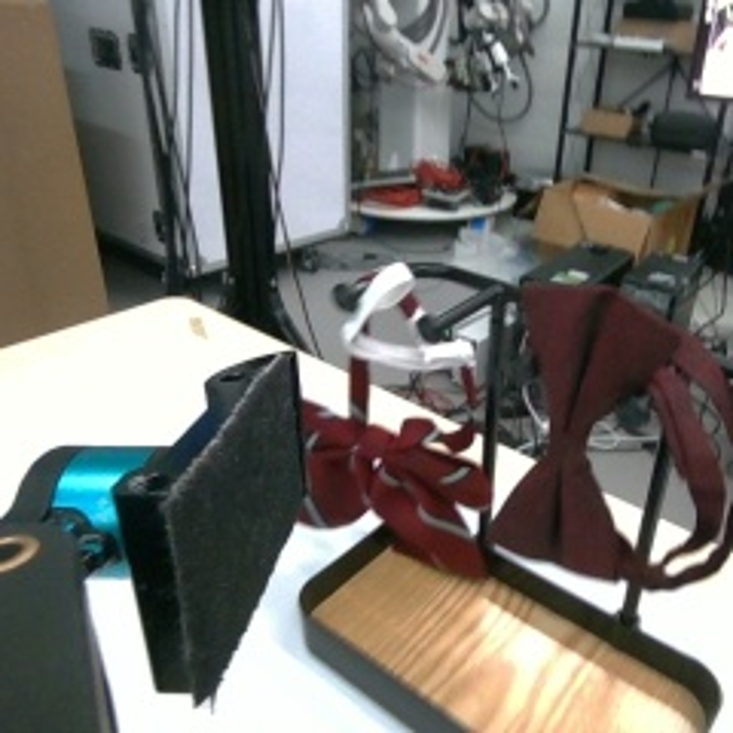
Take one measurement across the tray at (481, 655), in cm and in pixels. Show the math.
Physical size ≈ 21.1 cm
Edge pixels: (304, 607), (718, 702)
Size in the image = √((718 − 304)² + (702 − 607)²) = 425 px
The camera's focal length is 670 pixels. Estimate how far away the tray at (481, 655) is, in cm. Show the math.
Depth = focal length × physical size / size in the image = 670 × 21.1 / 425 = 33.3 cm
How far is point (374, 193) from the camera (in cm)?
283.0
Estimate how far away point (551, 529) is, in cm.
25.5
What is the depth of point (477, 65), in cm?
278.8
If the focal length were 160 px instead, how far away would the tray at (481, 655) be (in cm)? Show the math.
Depth = focal length × physical size / size in the image = 160 × 21.1 / 425 = 7.9 cm
